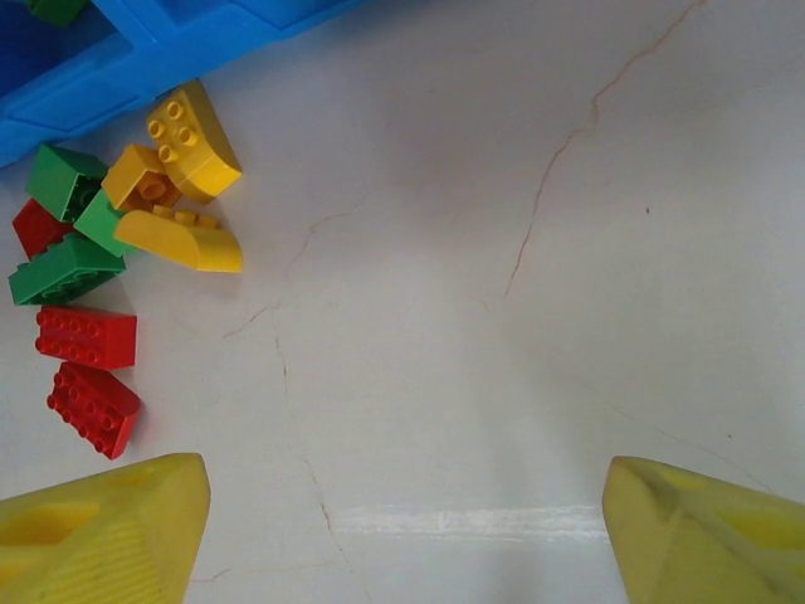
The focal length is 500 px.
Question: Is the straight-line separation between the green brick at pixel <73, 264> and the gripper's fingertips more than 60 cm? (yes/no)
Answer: no

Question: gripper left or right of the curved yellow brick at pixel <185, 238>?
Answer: right

